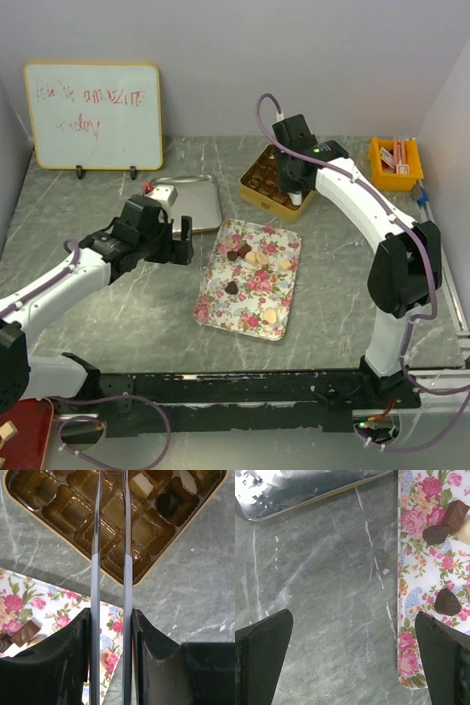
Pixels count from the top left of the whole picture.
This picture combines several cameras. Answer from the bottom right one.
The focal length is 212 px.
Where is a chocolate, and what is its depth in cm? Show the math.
Location: (447, 602)
Opposite edges: (437, 595), (456, 614)
Apparent span = sqrt((456 - 437)**2 + (614 - 595)**2) = 27 px
Actual span ~ 3.3 cm
Depth = focal length * actual span / apparent span = 212 * 3.3 / 27 = 25.9 cm
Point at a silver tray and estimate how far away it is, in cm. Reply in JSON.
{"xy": [301, 489], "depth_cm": 22.4}
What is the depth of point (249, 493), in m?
0.214
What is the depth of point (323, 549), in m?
0.240
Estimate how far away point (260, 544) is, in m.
0.225
